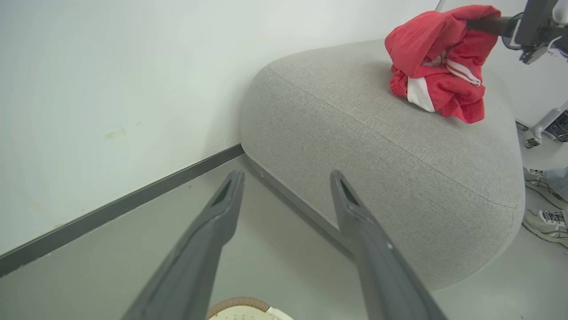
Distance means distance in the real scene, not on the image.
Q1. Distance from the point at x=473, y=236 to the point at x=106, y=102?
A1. 23.8 inches

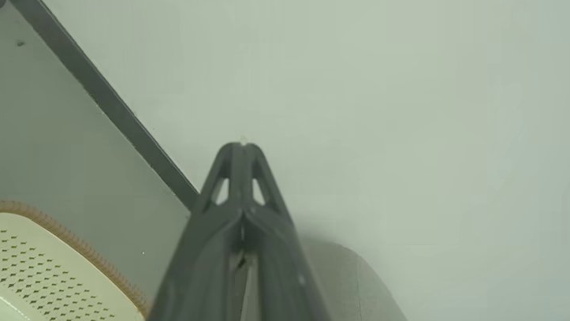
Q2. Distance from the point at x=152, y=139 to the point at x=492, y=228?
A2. 27.5 inches

